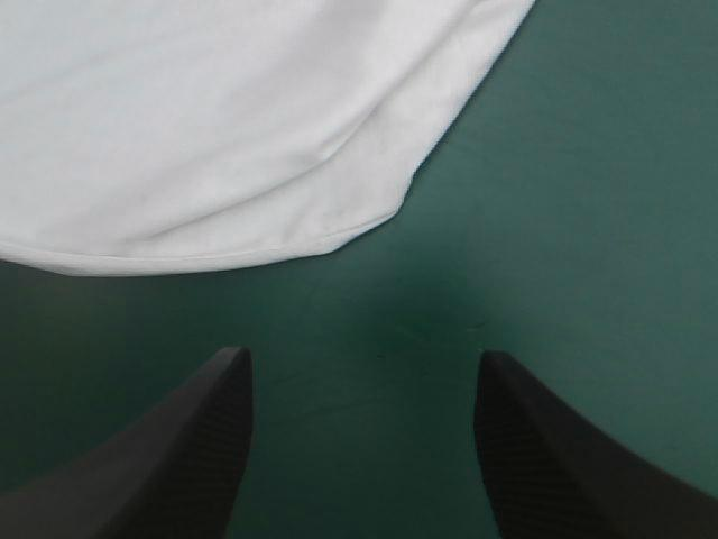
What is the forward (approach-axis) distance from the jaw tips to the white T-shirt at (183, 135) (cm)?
approx. 15.4 centimetres
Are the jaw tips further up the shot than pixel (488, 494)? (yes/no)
yes
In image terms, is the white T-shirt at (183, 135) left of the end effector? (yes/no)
yes
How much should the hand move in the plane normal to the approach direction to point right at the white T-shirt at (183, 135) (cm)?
8.2 centimetres left / 2.9 centimetres up
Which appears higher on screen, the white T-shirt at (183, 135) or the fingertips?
the white T-shirt at (183, 135)
